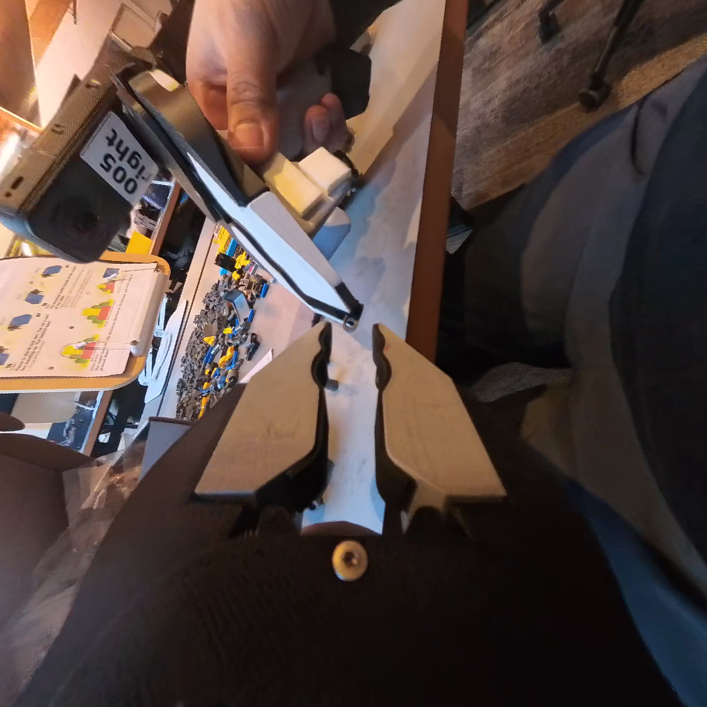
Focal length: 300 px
Of the spot at (x=105, y=27) and the spot at (x=566, y=119), the one sitting further away is the spot at (x=105, y=27).
Looking through the camera, the spot at (x=462, y=158) is about 110 cm away.
distance from the spot at (x=455, y=614) to the spot at (x=80, y=326) is roughly 71 cm
Looking through the camera, the spot at (x=184, y=280) is about 215 cm away.
In this image, the depth of the spot at (x=455, y=614) is roughly 4 cm.
From the viewpoint of this photo, the spot at (x=302, y=215) is 14 cm away.
Measured from the camera, the spot at (x=80, y=326) is 53 cm away.
